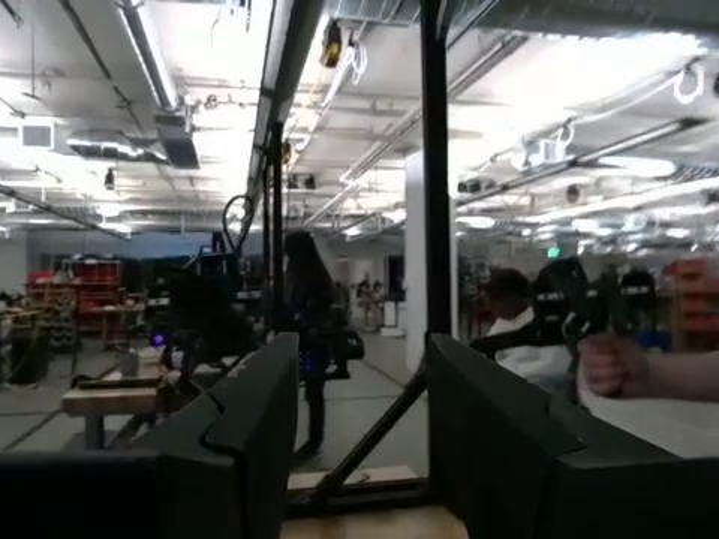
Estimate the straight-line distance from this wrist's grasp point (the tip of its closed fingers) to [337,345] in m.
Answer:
1.854

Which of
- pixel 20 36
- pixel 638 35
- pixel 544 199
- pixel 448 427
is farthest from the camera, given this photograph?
pixel 544 199

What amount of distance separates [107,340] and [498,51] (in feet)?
16.421

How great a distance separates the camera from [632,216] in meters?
6.125

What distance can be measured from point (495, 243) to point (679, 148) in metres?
2.100

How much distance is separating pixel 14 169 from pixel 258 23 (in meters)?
3.958

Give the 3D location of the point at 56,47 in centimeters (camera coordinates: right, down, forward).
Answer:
(-227.1, -166.7, 346.7)

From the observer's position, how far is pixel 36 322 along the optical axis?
5.288 meters

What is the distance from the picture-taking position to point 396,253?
6.063 metres

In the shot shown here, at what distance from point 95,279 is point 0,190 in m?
1.402

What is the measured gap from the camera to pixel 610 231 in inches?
241.21

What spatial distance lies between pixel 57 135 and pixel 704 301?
674.1cm

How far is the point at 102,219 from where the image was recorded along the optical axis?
216.95 inches

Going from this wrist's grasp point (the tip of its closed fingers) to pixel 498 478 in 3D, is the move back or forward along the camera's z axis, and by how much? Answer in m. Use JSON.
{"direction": "back", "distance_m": 0.037}

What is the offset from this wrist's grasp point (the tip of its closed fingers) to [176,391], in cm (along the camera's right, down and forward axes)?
(-68.3, 43.2, 163.8)

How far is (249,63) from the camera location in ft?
12.076

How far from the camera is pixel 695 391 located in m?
0.715

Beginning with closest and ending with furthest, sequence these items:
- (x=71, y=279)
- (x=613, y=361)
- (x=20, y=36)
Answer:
(x=613, y=361)
(x=20, y=36)
(x=71, y=279)

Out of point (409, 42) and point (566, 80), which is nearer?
point (409, 42)

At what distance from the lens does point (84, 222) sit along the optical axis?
214.44 inches

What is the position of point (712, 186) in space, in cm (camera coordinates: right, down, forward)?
(410.4, -96.8, 591.0)

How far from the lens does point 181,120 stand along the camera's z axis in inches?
166.12

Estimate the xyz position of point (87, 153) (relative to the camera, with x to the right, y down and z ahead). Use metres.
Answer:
(-2.859, -1.221, 4.901)

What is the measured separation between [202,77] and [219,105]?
17.60 inches

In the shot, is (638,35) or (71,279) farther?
(71,279)

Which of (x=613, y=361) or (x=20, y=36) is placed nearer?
(x=613, y=361)

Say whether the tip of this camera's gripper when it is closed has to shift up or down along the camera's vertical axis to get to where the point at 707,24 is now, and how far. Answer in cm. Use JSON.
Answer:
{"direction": "up", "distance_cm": 140.3}
